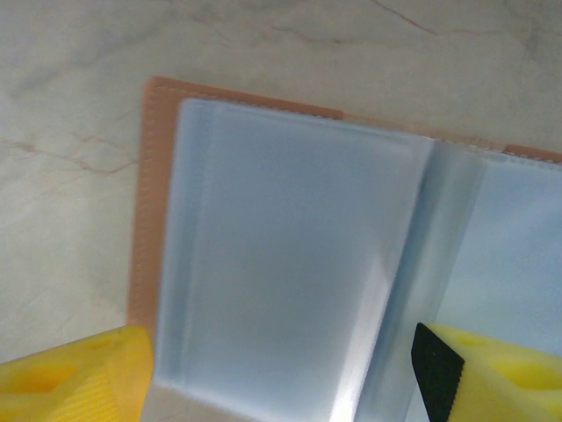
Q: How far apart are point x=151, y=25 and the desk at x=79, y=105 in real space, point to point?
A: They're about 36 millimeters apart.
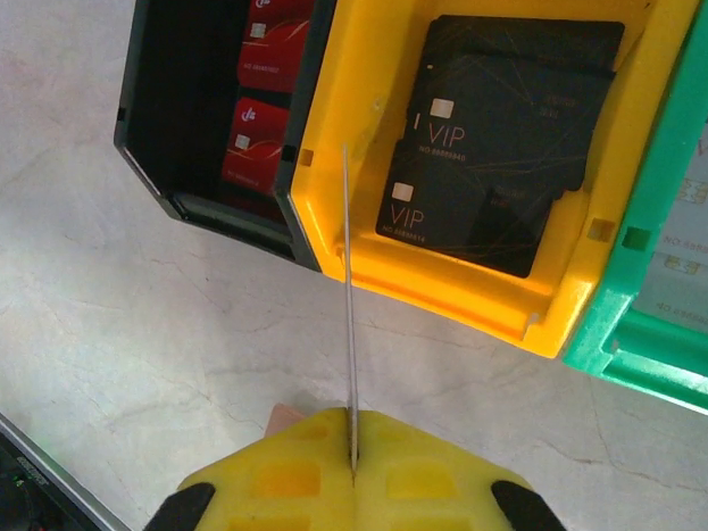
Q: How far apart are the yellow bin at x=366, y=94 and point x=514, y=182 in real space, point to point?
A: They're about 84 millimeters apart.
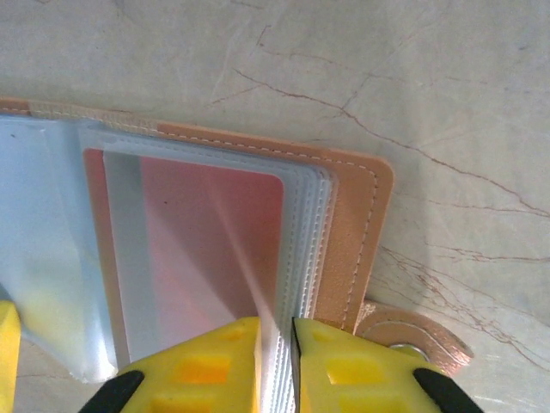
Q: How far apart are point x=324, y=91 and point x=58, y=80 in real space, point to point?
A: They're about 78 millimeters apart.
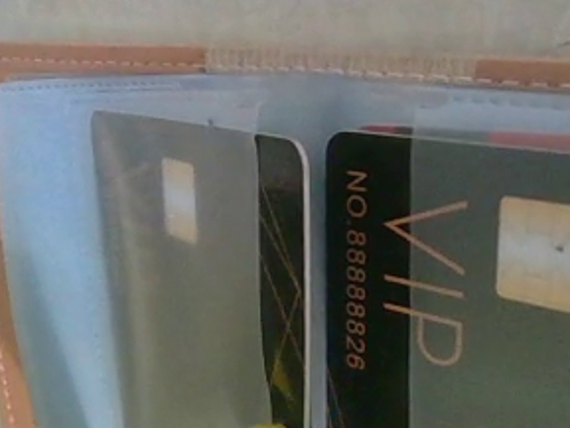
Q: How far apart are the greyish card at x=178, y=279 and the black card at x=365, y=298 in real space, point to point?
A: They're about 37 millimeters apart.
